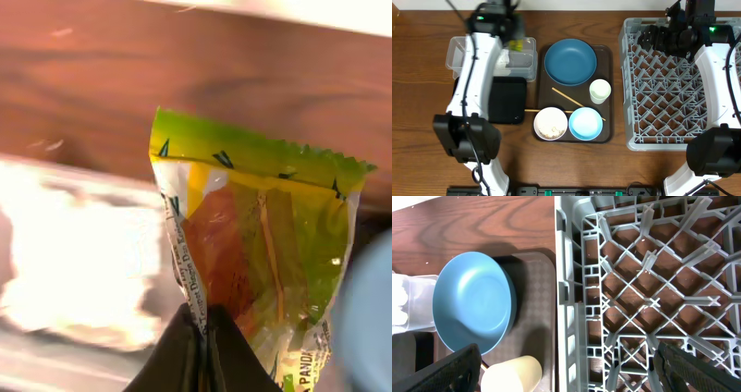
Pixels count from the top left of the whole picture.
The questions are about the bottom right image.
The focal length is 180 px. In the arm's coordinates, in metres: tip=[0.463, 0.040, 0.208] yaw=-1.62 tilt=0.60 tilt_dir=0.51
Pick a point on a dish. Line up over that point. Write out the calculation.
Dish: pixel (474, 299)
Where the gripper would land: (608, 323)
Error right in the image ≈ -0.291 m
Error up in the image ≈ 0.041 m
Image right, in the arm's axes = (cos(yaw), sin(yaw)) = (cos(-1.62), sin(-1.62)) = (-0.049, -0.999)
Image up, in the arm's axes = (-sin(yaw), cos(yaw)) = (0.999, -0.049)
Move = error right × image right + error up × image up = -0.291 × (-0.049, -0.999) + 0.041 × (0.999, -0.049) = (0.055, 0.289) m
New position = tip + move = (0.463, 0.040) + (0.055, 0.289) = (0.518, 0.329) m
Length of the move = √(0.055² + 0.289²) = 0.294 m
Already lined up (within 0.02 m)? 0.294 ≥ 0.02, so no
